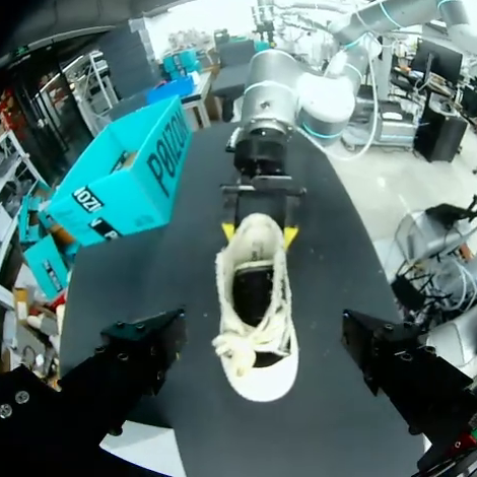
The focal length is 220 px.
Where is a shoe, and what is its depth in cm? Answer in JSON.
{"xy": [255, 345], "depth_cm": 20.5}
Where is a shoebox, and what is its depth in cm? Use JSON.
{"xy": [118, 192], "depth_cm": 31.4}
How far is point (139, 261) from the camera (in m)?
0.37
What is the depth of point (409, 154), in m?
1.60
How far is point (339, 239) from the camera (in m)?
0.35
